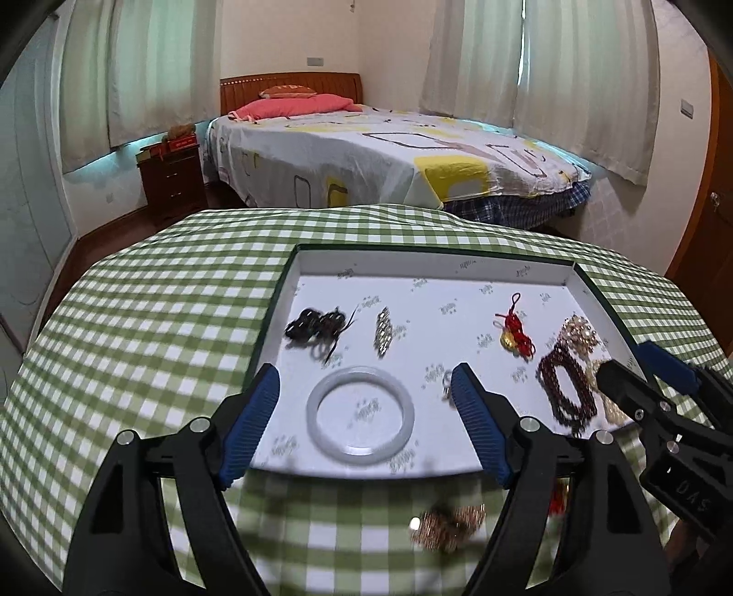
Q1. From where this photo was taken, how far away is the white tray at pixel (x=435, y=268)?
a) 28 centimeters
b) 47 centimeters
A1. a

Q2. From this vantage point, how far off is the crystal brooch at pixel (x=382, y=330)?
a) 23 centimeters
b) 5 centimeters
c) 11 centimeters
A2. a

Q3. How far from the camera would you say the red knot charm at pixel (x=515, y=330) is?
a) 34 centimeters
b) 54 centimeters
c) 22 centimeters
d) 14 centimeters
A3. c

Q4. delta depth the bed at pixel (x=390, y=151) vs the spot at (x=235, y=422)?
a) 23 centimeters
b) 41 centimeters
c) 13 centimeters
A4. b

Q5. Which one is more distant from the lens: the nightstand at pixel (x=171, y=181) or the spot at (x=325, y=223)?
a) the spot at (x=325, y=223)
b) the nightstand at pixel (x=171, y=181)
A5. b

Q6. Give me the depth of the spot at (x=375, y=178).
a) 25 centimeters
b) 12 centimeters
c) 51 centimeters
A6. c

Q7. Depth to the spot at (x=189, y=396), please.
a) 29 centimeters
b) 83 centimeters
c) 49 centimeters
d) 17 centimeters
A7. d

Q8. What's the z-distance of the spot at (x=225, y=333) from the camera?
a) 11 centimeters
b) 22 centimeters
c) 42 centimeters
d) 82 centimeters
A8. b

